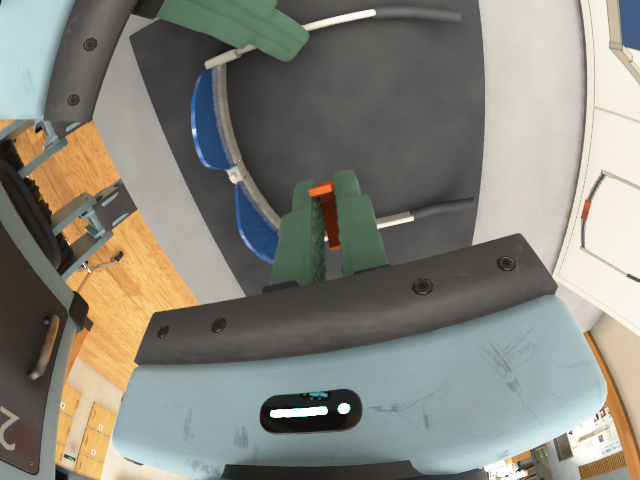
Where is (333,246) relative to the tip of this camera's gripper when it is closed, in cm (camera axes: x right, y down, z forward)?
(0.2, 2.9, -1.1)

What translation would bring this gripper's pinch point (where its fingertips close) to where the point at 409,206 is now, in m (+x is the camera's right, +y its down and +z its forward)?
(0.063, 0.001, 0.057)

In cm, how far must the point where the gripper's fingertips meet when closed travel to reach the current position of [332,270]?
11.2

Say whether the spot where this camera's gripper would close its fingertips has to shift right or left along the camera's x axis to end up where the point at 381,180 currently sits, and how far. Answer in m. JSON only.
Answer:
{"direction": "right", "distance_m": 0.039}

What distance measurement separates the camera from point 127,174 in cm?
18.7

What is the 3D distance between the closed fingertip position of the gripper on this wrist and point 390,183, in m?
0.07

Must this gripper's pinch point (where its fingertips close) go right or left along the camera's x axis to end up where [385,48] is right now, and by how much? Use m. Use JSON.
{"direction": "right", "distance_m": 0.034}

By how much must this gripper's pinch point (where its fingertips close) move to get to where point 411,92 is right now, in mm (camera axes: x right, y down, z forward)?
(52, -65, 3)

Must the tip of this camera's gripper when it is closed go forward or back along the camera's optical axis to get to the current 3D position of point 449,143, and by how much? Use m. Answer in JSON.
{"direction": "forward", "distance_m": 0.024}

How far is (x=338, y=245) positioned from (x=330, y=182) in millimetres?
35

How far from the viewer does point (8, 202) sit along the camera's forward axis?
20.2 centimetres

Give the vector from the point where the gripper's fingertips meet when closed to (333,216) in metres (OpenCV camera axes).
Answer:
(0.002, 0.014, -0.005)

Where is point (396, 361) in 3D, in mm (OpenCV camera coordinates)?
(14, 22, 47)

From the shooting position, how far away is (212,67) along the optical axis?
0.13 m

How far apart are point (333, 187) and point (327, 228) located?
0.078 ft

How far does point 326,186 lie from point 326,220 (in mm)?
29

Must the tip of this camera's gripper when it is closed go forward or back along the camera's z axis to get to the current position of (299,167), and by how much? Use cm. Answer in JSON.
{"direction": "forward", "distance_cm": 3.7}

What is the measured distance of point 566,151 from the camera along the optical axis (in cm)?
17.1

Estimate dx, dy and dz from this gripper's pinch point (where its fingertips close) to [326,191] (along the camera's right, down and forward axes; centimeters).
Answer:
(-0.2, 0.5, -3.0)

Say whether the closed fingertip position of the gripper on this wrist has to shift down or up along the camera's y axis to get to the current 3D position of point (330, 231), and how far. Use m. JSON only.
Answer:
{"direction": "down", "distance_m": 0.022}
